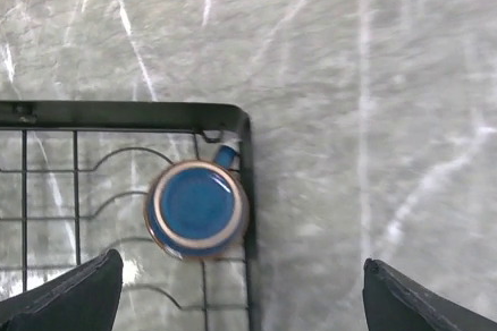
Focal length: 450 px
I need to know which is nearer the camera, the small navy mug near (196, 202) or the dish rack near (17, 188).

The small navy mug.

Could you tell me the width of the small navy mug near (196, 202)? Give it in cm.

Approximately 6.1 cm.

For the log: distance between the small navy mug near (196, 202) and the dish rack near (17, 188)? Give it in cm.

Approximately 17.3 cm.

